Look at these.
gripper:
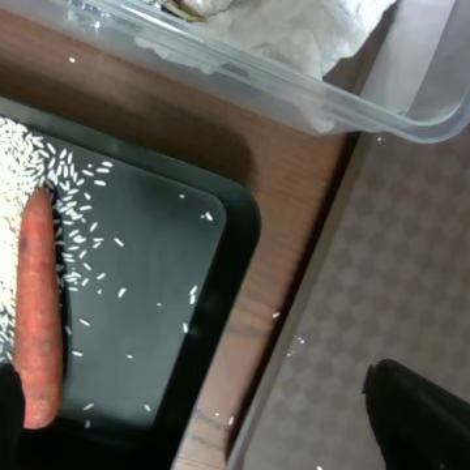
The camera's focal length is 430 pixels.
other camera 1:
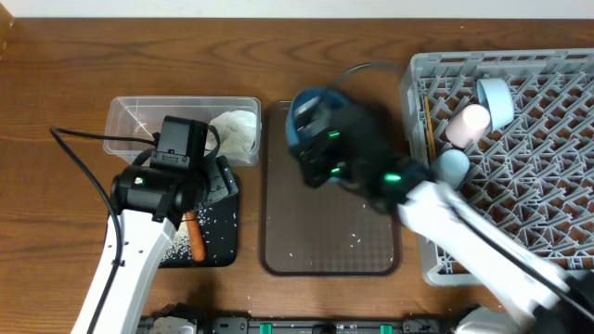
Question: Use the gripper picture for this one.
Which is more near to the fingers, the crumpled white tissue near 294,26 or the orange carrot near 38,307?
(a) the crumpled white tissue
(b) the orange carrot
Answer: b

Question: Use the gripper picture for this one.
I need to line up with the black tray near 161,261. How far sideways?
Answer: Left 1.7 cm.

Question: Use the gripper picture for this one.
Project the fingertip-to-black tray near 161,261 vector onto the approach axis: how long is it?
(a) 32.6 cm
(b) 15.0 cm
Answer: b

